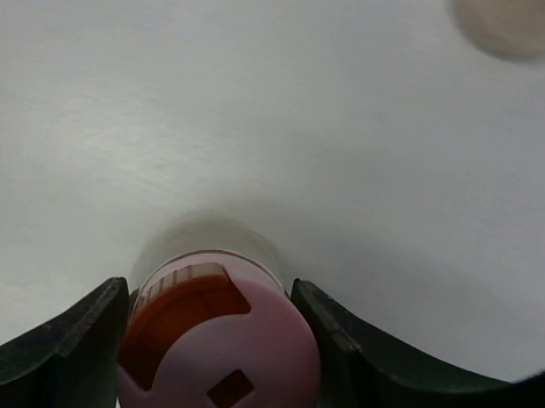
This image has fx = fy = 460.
> What's the fingertip-to-target distance if the target is the pink-capped jar in millimetres? Just the number.
47
